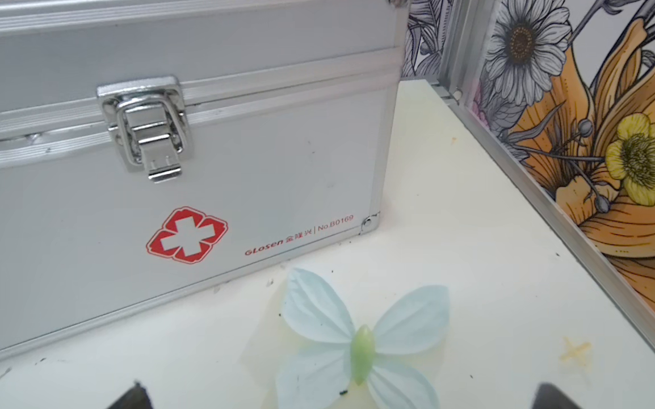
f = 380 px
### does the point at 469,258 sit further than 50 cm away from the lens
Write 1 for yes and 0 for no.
0

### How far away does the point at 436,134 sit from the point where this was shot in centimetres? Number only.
38

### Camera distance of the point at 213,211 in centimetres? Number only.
21

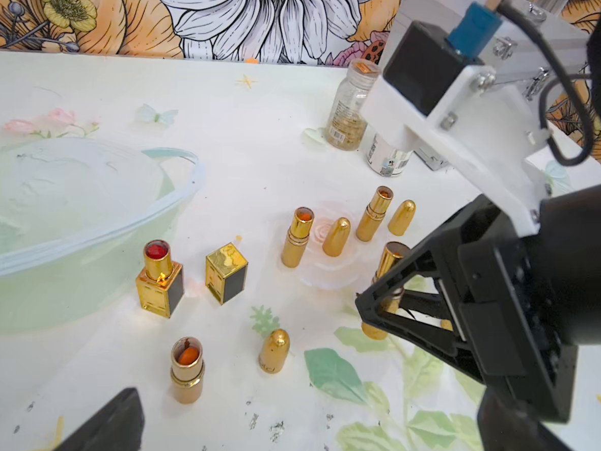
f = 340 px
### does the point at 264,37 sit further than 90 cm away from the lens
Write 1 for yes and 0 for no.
0

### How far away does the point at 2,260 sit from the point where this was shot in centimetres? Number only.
27

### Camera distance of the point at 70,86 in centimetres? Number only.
41

